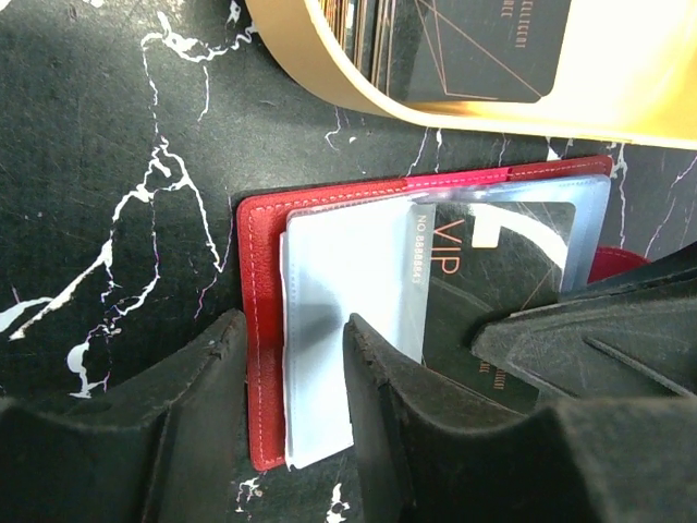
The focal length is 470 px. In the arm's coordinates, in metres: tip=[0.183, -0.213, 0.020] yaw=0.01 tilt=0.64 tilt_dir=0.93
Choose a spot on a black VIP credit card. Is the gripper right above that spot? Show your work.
Black VIP credit card: at (465, 49)
Going straight down, the gripper lands at: (288, 318)
Offset right in the image ≈ 0.036 m
Offset up in the image ≈ 0.079 m
Image right, in the arm's axes = (cos(yaw), sin(yaw)) = (cos(0.01), sin(0.01)) = (1.000, 0.010)
Image up, in the arm's axes = (-sin(yaw), cos(yaw)) = (-0.010, 1.000)
Move = offset right * image right + offset up * image up = 0.036 * (1.000, 0.010) + 0.079 * (-0.010, 1.000) = (0.035, 0.079) m
Target = tip + move = (0.183, -0.213) + (0.035, 0.079) = (0.218, -0.134) m
Distance to move = sqrt(0.035^2 + 0.079^2) = 0.086 m
Lined up (within 0.02 m)? 0.086 >= 0.02, so no
